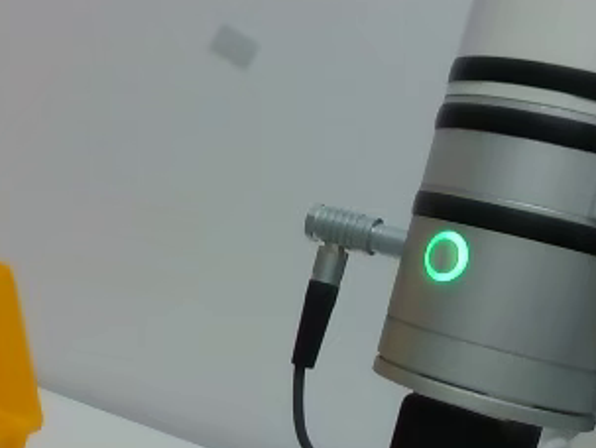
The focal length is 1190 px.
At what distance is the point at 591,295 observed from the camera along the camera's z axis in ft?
0.94

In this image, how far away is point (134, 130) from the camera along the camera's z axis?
81.6cm

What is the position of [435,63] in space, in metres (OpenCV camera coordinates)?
(0.088, -0.103, 0.794)

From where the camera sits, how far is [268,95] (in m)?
0.81

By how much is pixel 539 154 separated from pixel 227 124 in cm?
53.9

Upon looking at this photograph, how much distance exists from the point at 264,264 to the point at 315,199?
55mm

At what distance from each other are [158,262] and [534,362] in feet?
1.81

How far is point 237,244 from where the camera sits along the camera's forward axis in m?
0.81

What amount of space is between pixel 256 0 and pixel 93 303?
0.23 metres

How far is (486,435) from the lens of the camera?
29.6cm

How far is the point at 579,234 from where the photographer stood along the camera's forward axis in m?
0.28

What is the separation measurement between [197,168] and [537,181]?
54.4cm

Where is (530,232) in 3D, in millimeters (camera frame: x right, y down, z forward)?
(53, 2, 283)

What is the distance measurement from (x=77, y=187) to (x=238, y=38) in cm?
15.0

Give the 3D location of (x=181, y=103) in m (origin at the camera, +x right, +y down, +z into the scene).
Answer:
(-0.078, -0.082, 0.812)

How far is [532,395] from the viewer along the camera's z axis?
0.28 m

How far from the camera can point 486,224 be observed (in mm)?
287

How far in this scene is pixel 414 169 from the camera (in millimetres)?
797
